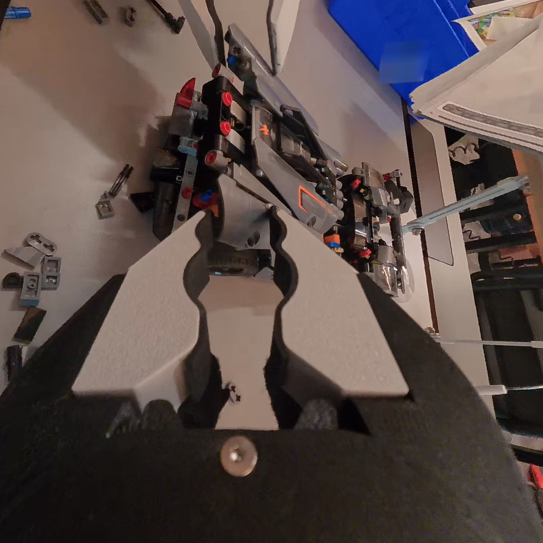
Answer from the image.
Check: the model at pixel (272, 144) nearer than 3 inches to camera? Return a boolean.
false

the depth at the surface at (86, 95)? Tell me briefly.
7.0 inches from the camera.

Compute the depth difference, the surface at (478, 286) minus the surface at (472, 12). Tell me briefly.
33.9 inches more distance.

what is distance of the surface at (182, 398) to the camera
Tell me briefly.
Depth: 2.9 inches.

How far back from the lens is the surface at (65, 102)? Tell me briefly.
I'd estimate 6.6 inches.

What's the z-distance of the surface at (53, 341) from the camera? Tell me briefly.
About 2.7 inches.

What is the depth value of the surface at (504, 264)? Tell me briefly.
The depth is 90.5 inches.

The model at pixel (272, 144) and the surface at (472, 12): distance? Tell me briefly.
Estimated: 13.5 inches.

